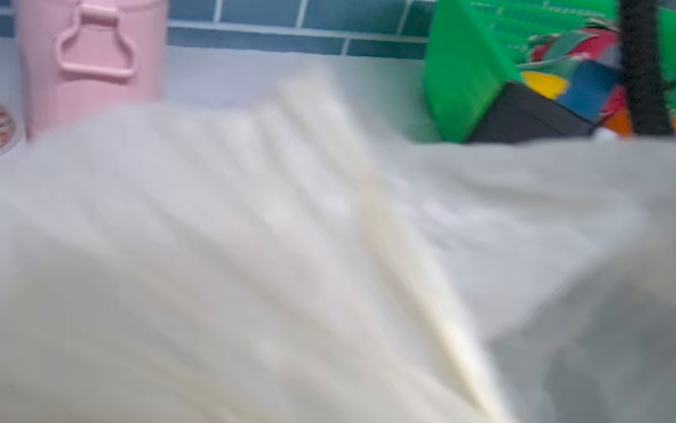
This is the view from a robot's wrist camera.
The depth of the spot at pixel (x=497, y=1) is 61.9 cm.
The range from the camera to the spot at pixel (x=2, y=93) is 40.1 cm.
Between the spot at pixel (x=207, y=2) and the spot at pixel (x=637, y=86), the one closer to the camera is the spot at pixel (x=637, y=86).
The z-distance from the camera to the spot at pixel (x=128, y=48) is 32.6 cm.
From the viewpoint of this photo, the spot at pixel (x=146, y=94) is 35.3 cm away.
Measured from the camera, the spot at pixel (x=233, y=14) is 60.6 cm away.
The actual distance between the spot at pixel (x=497, y=1) and the spot at pixel (x=146, y=94) is close to 38.9 cm.
